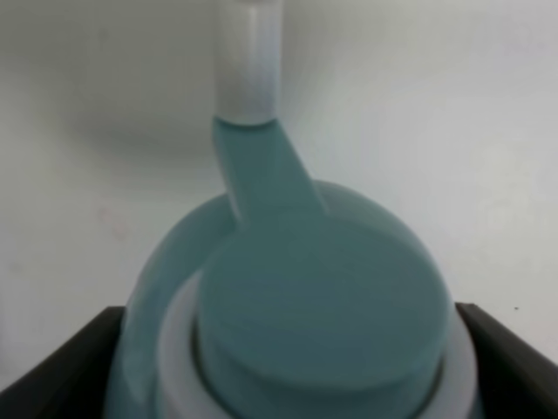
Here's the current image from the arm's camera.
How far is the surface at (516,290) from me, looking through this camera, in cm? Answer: 22.0 centimeters
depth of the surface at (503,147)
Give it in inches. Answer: 7.7 inches
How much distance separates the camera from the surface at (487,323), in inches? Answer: 4.1 inches
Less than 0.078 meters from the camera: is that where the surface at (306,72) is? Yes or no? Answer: No
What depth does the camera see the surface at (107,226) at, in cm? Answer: 21.4 centimeters
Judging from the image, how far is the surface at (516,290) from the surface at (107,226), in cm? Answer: 16.8 centimeters
